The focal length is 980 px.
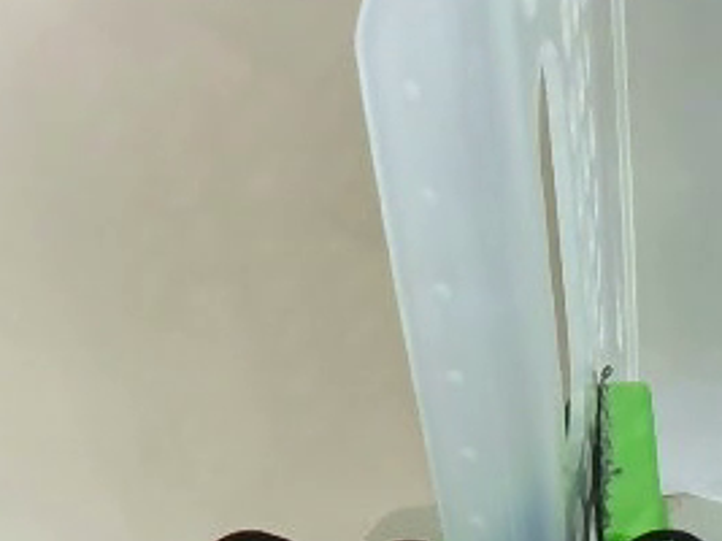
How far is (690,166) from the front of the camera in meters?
0.17

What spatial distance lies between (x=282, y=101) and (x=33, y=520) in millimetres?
168

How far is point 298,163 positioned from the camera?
0.632 feet

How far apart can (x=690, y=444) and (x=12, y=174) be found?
16.3 cm

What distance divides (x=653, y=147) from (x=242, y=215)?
0.09 m

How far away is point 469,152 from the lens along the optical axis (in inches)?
3.22

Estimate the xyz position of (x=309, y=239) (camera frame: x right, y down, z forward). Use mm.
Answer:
(-11, -6, 201)

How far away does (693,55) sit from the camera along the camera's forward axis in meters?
0.16

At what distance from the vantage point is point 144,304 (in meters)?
0.22

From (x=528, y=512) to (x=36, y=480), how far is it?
0.21m

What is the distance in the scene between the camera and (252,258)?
20.8 centimetres

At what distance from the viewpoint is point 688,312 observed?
18.3 centimetres

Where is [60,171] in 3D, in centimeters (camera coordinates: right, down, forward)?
(-6.7, -2.1, 21.1)

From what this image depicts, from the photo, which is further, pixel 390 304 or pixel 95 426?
pixel 95 426

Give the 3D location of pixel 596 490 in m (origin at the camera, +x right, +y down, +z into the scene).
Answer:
(0.029, 0.029, 0.121)

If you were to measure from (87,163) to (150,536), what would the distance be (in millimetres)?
115

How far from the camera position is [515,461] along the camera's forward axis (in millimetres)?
94

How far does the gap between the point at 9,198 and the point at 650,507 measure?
16.5 cm

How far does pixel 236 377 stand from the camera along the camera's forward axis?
227 millimetres
